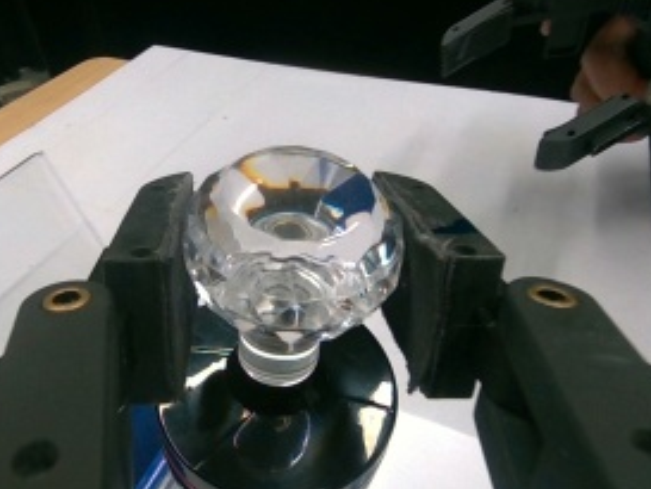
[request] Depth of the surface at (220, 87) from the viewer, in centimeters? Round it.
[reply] 51 cm
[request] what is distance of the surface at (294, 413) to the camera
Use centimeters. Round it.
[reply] 10 cm
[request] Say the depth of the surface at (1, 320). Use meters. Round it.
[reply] 0.27 m
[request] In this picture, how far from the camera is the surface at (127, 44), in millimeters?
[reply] 1208 mm
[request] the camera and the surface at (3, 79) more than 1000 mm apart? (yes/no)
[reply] yes
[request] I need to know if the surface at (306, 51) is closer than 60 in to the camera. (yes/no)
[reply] yes
